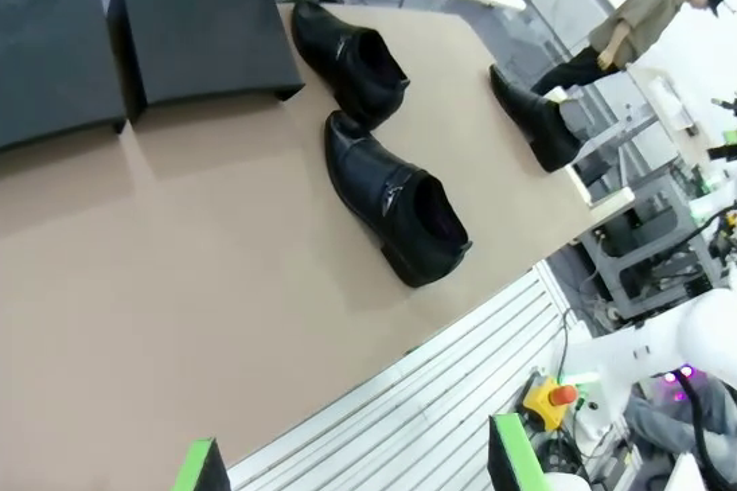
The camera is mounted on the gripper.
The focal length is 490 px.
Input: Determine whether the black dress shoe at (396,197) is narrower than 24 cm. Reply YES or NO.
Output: YES
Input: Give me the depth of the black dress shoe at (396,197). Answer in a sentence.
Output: From where the picture was taken, the black dress shoe at (396,197) is about 58.3 cm away.
